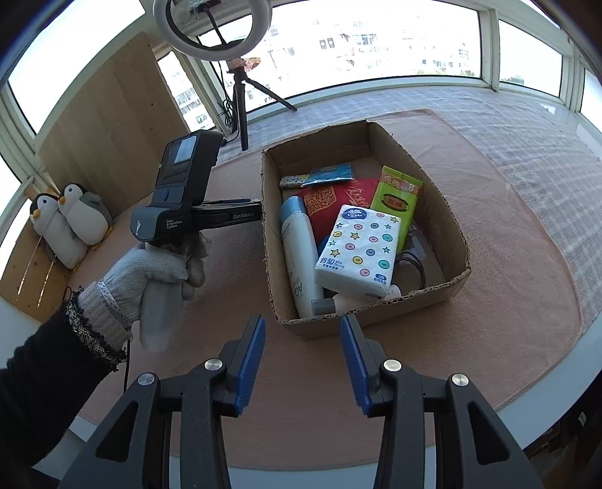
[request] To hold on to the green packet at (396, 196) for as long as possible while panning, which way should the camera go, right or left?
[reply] right
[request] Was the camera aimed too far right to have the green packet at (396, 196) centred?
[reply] no
